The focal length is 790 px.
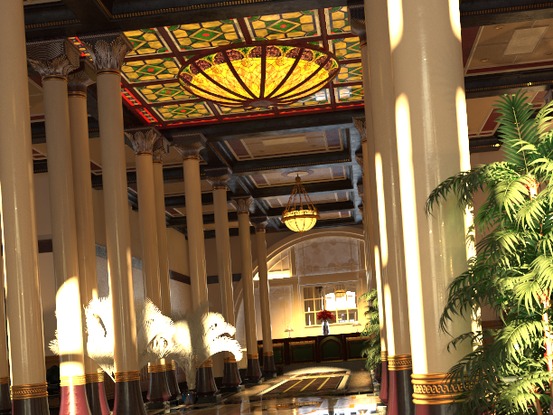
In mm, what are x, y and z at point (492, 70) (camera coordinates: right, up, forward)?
(4244, 2669, 15982)

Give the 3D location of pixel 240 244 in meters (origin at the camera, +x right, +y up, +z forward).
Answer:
(-1.10, -1.19, 24.89)

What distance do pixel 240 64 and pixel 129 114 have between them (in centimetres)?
392

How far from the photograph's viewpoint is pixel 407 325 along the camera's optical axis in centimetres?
768

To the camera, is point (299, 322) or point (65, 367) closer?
point (65, 367)

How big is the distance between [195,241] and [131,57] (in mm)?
4755

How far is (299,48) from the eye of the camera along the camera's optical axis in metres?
13.8

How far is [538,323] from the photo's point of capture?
10.7 ft

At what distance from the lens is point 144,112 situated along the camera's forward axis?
17.0 meters

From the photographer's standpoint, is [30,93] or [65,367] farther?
[30,93]

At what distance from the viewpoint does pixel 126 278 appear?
11644mm

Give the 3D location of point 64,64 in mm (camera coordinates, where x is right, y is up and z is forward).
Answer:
(-3177, 2078, 12294)

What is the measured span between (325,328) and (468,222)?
26676 mm

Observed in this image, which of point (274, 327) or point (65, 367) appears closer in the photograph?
point (65, 367)

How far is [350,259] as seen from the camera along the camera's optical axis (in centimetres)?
3309

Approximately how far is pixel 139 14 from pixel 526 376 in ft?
31.5

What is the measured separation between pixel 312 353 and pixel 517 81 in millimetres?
16154

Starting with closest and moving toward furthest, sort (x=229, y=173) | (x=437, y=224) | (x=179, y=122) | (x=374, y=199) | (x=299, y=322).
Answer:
1. (x=437, y=224)
2. (x=374, y=199)
3. (x=179, y=122)
4. (x=229, y=173)
5. (x=299, y=322)

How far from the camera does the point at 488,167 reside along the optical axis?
344cm

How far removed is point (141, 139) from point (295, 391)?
666 cm

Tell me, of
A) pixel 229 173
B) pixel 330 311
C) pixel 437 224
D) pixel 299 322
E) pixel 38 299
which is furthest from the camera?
pixel 299 322

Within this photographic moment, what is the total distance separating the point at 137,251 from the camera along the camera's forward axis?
1029 inches

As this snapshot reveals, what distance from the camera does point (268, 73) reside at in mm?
14015
